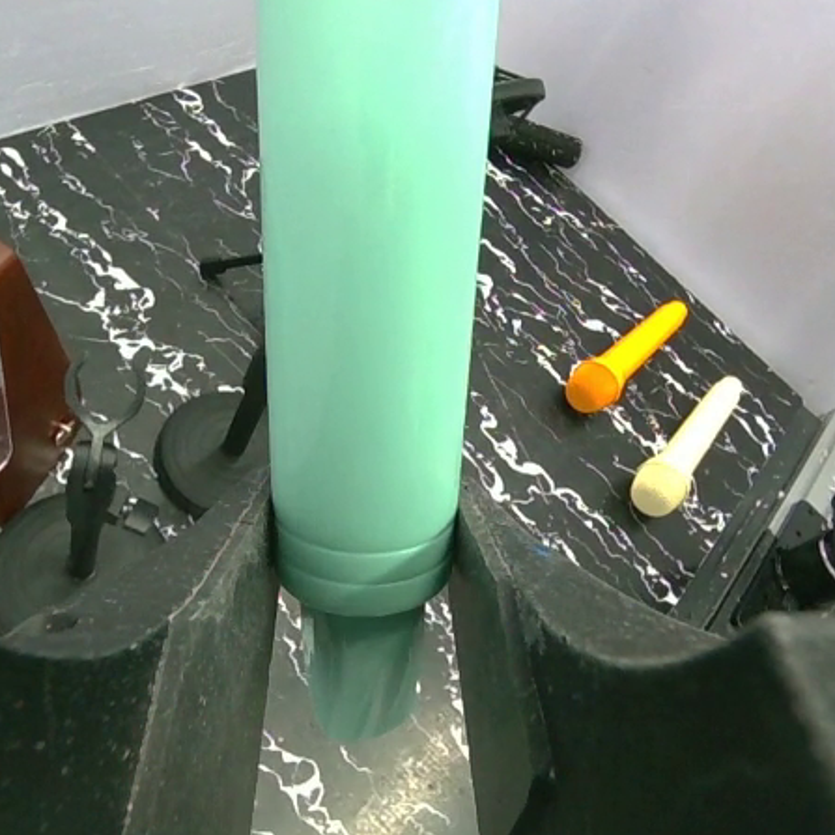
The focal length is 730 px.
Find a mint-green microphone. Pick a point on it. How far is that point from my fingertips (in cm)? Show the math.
Where the fingertips would meet: pixel (363, 489), depth ≈ 14.9 cm
Mint-green microphone: pixel (376, 34), depth ≈ 8.9 cm
Ahead = object depth − fingertip depth = 8.9 − 14.9 = -6.0 cm
Right of the fingertips ≈ 0.2 cm
Down from the fingertips ≈ -6.3 cm
Straight-line distance = √(ahead² + right² + down²) = √((-6.0)² + 0.2² + (-6.3)²) = 8.7 cm
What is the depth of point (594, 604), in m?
0.082
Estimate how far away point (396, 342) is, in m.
0.105
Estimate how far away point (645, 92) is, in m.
0.851
